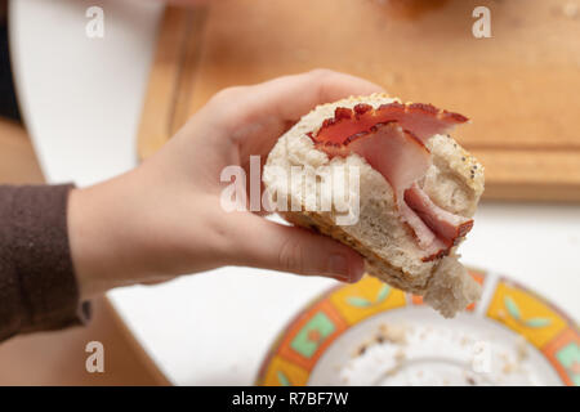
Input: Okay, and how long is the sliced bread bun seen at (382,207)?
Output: approx. 9.5 cm
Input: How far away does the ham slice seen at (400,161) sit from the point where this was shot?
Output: approx. 30.3 cm
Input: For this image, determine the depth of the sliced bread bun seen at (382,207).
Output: approx. 31.2 cm
